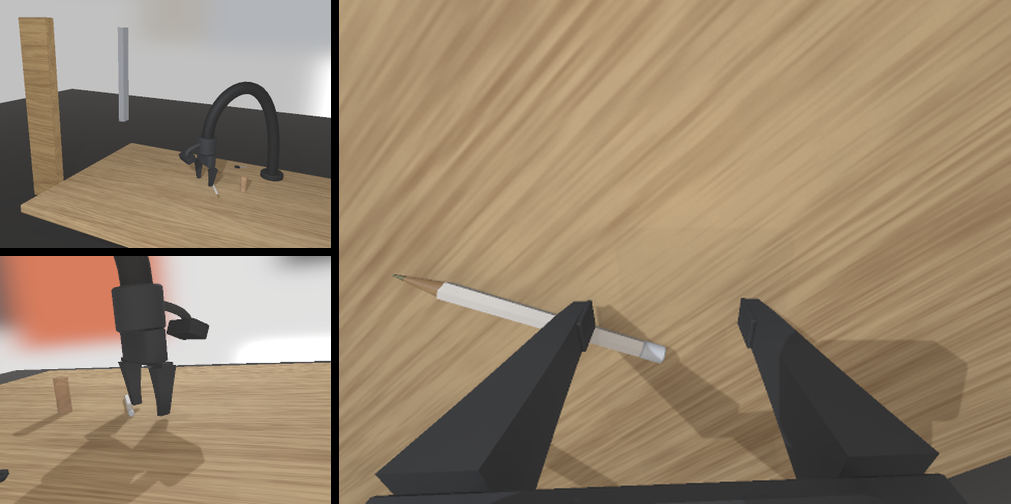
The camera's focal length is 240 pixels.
If you measured from the camera, how much farther would the pencil located at [531, 315] be than the surface at [822, 37] (centimeters)? Tell me briefly. -> Around 3cm deeper.
What is the distance between the camera and the surface at [607, 308] (centimeters)? Answer in a sentence. -> I'd say 13cm.
How far away from the viewer does the surface at [1007, 50] sit (centimeters)? Tell me briefly. -> 9cm, roughly.
Tell me the distance from the camera to the surface at [503, 213]. Give it in centimeters. Tell me briefly. -> Around 11cm.
How far would I have to move to get from the pencil located at [531, 315] to the surface at [822, 37] in a straight line (centimeters)? Tell me briefly. -> About 17cm.
Is the gap between the camera and the surface at [649, 201] smaller than 4cm? -> No
Any idea how far the surface at [508, 247] is from the surface at [607, 308] (centimeters)? Tell me briefly. -> approx 5cm
